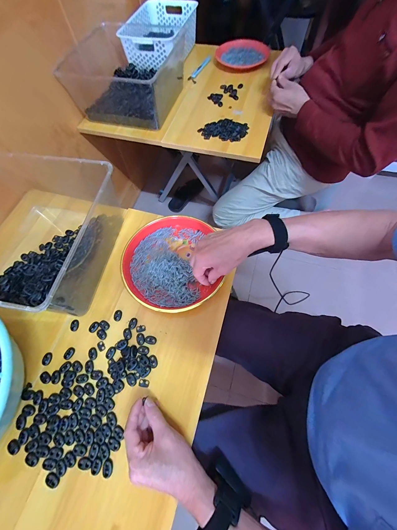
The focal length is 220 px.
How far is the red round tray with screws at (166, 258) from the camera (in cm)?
47.9
